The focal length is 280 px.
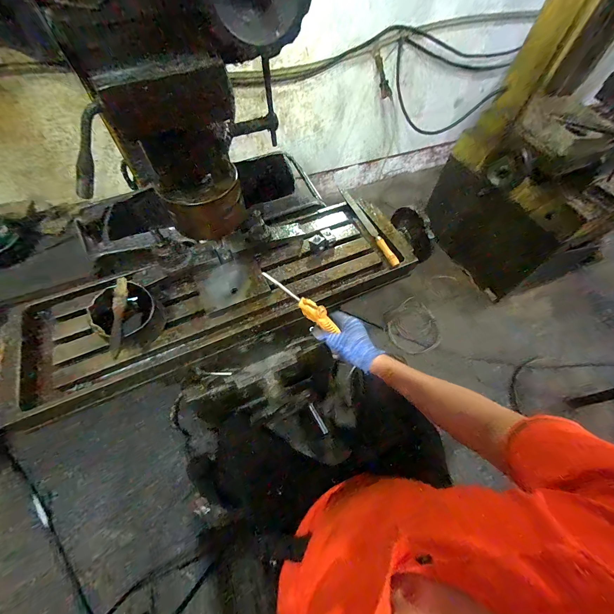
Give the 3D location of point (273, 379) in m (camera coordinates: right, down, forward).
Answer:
(-0.081, 0.173, 0.670)

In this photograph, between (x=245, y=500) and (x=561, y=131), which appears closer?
(x=245, y=500)

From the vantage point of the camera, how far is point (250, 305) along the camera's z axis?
1.848 feet

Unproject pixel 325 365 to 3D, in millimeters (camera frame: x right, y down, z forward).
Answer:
(47, 152, 728)

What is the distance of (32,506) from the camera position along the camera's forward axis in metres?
0.474

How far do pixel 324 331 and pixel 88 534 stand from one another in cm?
59.8

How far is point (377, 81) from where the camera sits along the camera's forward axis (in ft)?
5.047

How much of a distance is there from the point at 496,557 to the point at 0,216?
1722 millimetres

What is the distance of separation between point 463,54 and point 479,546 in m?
2.377

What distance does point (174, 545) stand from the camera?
65.7cm

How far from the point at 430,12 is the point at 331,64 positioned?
0.592m

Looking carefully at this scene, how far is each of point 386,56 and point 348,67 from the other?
0.200 meters

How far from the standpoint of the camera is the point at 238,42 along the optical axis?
0.266 metres

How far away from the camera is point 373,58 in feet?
4.740

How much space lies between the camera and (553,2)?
1016 millimetres

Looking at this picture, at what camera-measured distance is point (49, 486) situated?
51.2 cm

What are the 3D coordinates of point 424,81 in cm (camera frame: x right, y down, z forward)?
(74.7, -142.8, 178.1)

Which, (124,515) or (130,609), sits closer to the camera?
(130,609)

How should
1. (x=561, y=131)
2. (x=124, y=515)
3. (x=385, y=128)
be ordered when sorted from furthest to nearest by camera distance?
(x=385, y=128)
(x=561, y=131)
(x=124, y=515)

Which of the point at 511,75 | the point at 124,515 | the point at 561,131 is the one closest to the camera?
the point at 124,515

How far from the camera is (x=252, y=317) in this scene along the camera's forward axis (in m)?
0.570

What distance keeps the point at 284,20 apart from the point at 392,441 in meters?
0.718
